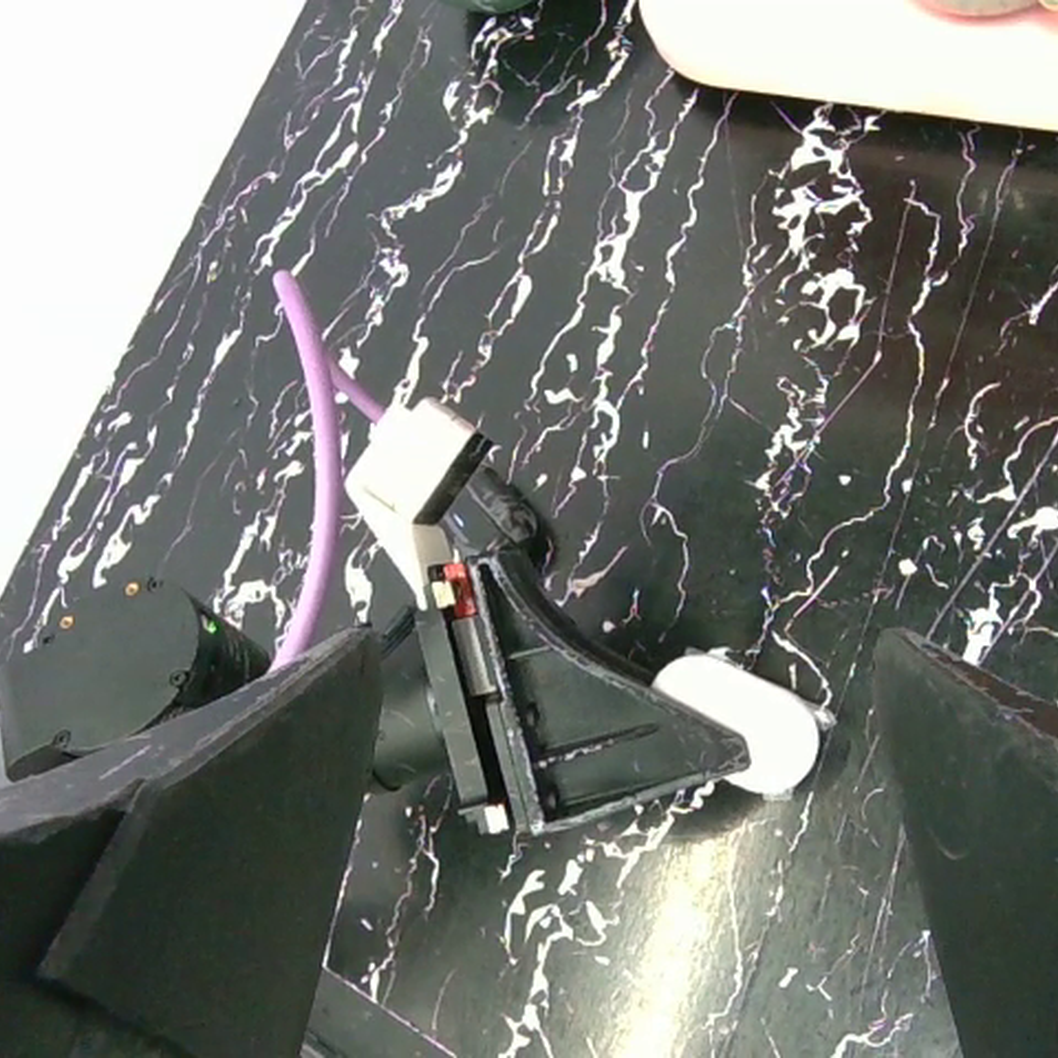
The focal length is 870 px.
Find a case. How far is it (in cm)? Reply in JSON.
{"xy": [768, 726], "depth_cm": 32.2}
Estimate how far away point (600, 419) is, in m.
0.444
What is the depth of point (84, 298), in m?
0.646
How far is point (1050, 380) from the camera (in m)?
0.356
